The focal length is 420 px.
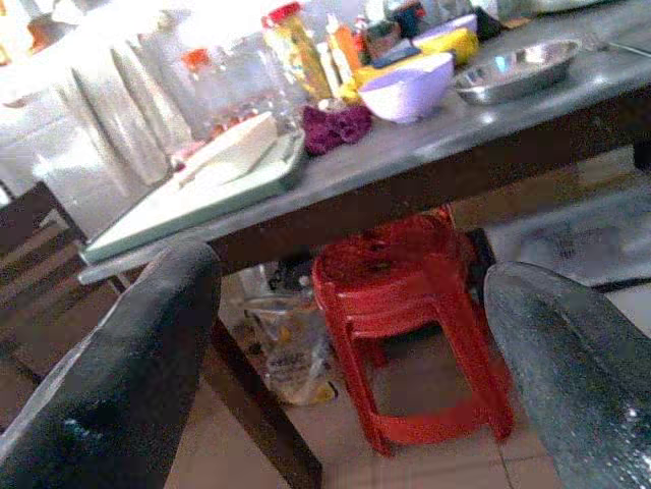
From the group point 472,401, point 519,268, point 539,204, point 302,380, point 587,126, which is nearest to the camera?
point 519,268

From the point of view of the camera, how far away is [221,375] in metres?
0.78

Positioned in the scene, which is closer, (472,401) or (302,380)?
(472,401)

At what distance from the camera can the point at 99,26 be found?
1.06 m

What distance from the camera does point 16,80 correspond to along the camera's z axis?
3.690ft

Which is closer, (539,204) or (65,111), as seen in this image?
(539,204)

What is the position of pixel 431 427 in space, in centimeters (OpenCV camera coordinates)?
(21.1, 37.3, 85.2)

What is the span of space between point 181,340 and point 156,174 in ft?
4.11

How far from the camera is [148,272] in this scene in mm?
80

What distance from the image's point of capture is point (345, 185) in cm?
51.4

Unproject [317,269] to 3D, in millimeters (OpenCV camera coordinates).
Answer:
(-24, 49, 867)

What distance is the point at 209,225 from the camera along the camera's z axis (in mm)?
567

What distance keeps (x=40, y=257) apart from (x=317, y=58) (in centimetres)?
86.9

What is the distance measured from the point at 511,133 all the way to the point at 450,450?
0.72m

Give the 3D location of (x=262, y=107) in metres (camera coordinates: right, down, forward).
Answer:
(-0.171, -0.357, 1.064)

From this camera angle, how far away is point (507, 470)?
840mm

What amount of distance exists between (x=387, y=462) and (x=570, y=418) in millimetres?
1002

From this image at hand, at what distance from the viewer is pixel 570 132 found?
0.49 m

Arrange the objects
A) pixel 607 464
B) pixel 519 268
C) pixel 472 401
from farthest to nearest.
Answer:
pixel 472 401 > pixel 519 268 > pixel 607 464

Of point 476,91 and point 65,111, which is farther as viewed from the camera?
point 65,111

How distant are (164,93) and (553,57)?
94.3cm

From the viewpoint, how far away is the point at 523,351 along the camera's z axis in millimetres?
81

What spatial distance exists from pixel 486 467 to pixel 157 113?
1.18 metres
